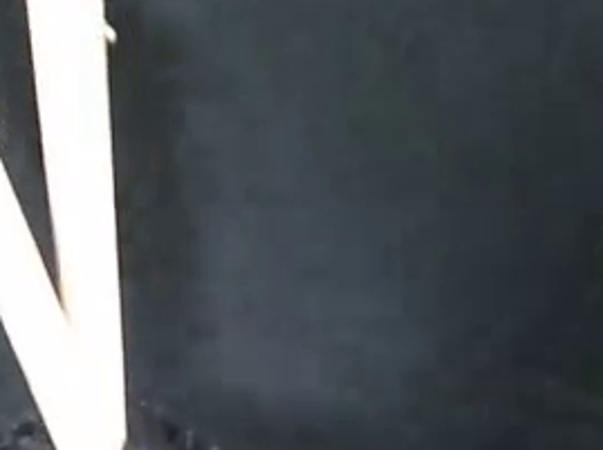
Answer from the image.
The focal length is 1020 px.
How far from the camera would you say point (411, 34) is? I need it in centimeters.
12.1 cm
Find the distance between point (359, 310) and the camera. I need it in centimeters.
13.1 cm
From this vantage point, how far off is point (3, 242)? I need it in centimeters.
11.4 cm
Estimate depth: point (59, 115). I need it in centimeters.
11.2 cm
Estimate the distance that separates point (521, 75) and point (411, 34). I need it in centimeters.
1.4 cm
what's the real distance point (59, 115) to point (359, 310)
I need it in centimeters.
4.5 cm
